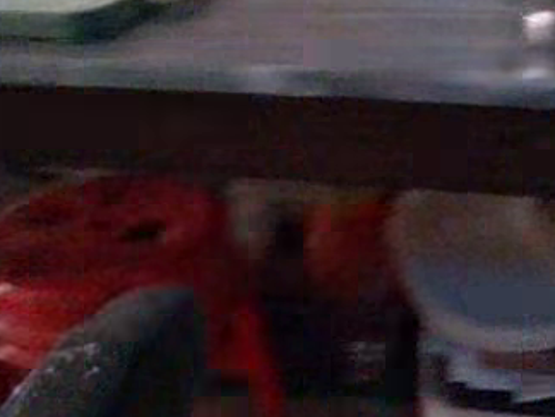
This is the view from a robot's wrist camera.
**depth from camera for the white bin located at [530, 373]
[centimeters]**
It's 81.0 centimeters away.

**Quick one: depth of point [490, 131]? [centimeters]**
Approximately 44.8 centimeters.

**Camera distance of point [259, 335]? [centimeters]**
Maybe 90.7 centimeters.

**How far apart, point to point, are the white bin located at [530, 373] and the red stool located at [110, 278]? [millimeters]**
Straight line: 496 millimeters.

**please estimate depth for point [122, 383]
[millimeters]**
Roughly 72 millimeters.

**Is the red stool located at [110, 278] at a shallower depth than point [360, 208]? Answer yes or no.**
Yes.

